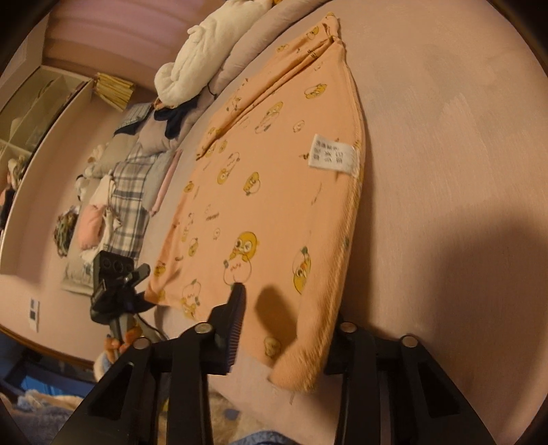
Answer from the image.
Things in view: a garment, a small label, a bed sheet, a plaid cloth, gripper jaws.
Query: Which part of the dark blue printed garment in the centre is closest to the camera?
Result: The garment is peach, not dark blue.
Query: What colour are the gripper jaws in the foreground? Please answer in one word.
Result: Black
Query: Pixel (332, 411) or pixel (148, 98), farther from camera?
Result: Pixel (148, 98).
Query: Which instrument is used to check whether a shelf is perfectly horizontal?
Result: A spirit level.
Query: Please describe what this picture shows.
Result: A peach garment with yellow cartoon prints lies on a pinkish sheet in front of black gripper jaws, with other fabrics in the background.
